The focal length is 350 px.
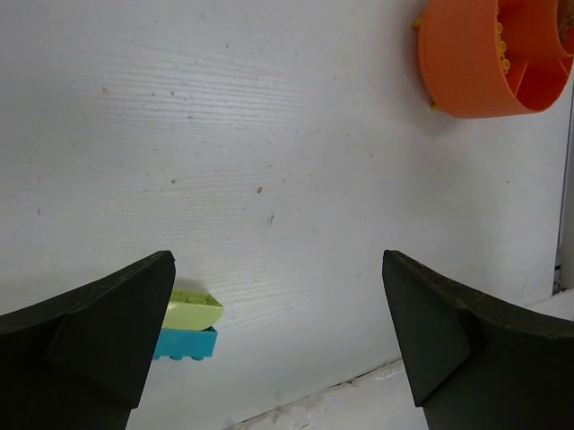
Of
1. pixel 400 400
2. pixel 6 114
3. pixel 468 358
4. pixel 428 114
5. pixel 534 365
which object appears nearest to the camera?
pixel 534 365

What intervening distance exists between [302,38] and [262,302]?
9.08 inches

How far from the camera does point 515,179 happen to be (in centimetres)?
50.3

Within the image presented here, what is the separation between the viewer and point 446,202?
42.5 cm

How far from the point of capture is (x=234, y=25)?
0.876 feet

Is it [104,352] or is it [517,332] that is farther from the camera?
[104,352]

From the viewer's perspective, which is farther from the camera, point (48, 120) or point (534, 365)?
point (48, 120)

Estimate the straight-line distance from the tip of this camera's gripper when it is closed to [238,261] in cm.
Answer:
14.7

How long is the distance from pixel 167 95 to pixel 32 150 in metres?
0.091

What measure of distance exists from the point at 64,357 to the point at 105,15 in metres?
0.228

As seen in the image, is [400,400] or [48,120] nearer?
[48,120]

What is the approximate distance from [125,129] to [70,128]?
32mm

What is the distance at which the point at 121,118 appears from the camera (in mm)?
235

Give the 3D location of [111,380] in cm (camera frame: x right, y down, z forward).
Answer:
(-5.1, 4.6, 10.0)

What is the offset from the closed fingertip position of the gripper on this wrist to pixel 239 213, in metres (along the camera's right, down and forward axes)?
(-0.035, -0.022, 0.137)

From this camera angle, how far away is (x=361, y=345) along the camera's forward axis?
37.8 centimetres

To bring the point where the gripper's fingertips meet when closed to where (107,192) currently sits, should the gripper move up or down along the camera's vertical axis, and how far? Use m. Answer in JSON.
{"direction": "up", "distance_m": 0.035}

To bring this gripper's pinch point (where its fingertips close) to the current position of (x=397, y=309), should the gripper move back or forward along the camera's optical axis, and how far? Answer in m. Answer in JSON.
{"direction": "back", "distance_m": 0.018}

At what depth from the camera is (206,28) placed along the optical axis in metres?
0.256

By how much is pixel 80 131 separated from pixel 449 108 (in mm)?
338

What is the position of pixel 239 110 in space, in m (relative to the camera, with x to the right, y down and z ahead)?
(-0.039, -0.087, 0.277)

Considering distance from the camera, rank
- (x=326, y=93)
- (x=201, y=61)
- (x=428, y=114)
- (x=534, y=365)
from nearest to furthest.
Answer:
(x=534, y=365) < (x=201, y=61) < (x=326, y=93) < (x=428, y=114)

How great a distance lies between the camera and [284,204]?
308mm

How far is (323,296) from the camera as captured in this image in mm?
342

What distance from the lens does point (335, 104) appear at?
1.063 ft

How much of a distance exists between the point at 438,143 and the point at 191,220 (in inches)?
11.65

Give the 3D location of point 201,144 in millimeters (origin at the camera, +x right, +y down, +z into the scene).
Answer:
(-67, -57, 265)
